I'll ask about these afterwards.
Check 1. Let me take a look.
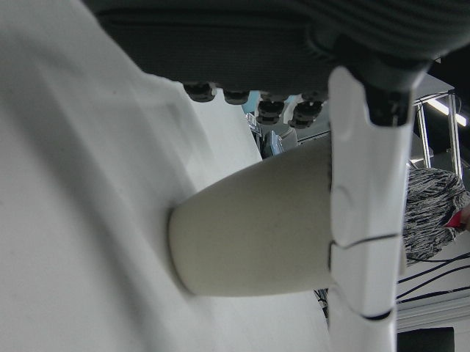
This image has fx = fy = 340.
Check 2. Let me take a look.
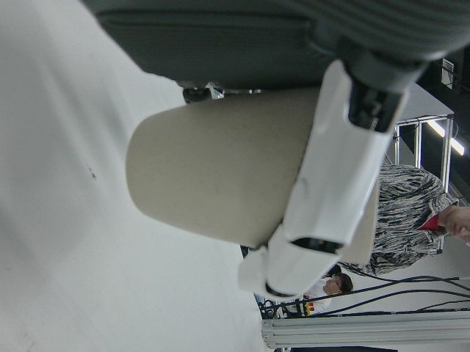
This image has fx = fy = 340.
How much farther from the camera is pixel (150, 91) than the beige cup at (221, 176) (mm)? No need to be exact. 247
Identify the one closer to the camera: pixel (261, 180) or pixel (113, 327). pixel (261, 180)
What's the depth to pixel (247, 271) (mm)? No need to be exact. 127
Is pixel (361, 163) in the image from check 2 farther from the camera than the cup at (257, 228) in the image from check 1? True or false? False.
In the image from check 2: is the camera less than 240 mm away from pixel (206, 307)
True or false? False.
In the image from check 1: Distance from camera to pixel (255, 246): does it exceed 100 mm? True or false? True.
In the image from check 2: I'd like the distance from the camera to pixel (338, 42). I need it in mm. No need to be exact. 87
